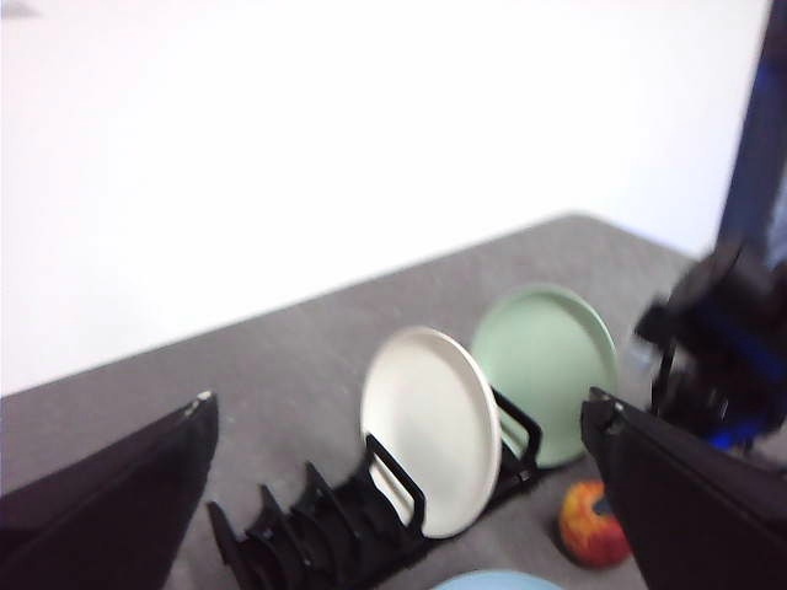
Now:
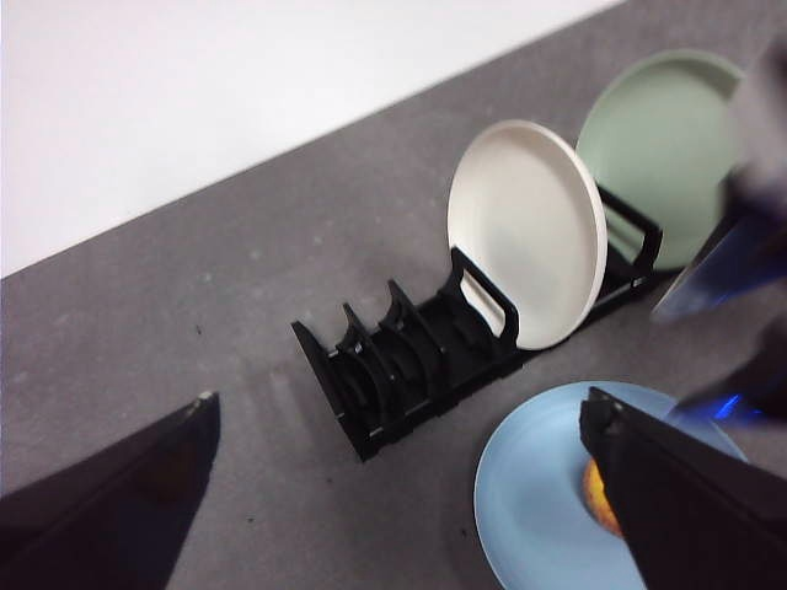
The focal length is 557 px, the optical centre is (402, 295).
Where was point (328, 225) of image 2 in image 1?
[243, 406]
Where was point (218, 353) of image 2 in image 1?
hidden
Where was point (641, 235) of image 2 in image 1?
[526, 434]
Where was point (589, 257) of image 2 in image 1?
[486, 449]
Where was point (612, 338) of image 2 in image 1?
[506, 527]
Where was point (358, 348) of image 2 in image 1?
[268, 533]
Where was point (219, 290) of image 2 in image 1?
hidden
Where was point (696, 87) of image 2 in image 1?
[562, 317]
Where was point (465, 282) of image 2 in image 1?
[374, 468]
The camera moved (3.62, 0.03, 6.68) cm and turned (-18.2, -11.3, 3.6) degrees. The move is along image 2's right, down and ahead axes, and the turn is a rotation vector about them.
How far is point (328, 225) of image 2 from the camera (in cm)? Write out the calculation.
Match in image 1: (243, 406)
Lens distortion: small
With the camera's turn undone = (243, 406) rotated by (18.2, 11.3, -3.6) degrees = (360, 232)
Parallax in x = 360 - 328 = 32 px
Pixels from centre = 360 - 402 = -42 px
Depth = (focal length · move right - pixels from centre · move ahead) / parallax = (557 · 3.62 - (-42) · 6.68) / 32 = (2016.34 - (-280.56)) / 32 = 2296.9 / 32 = 71.8 cm
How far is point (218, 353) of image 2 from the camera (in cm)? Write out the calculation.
Match in image 1: hidden, so can't triangulate
Depth ≈ 61.2 cm
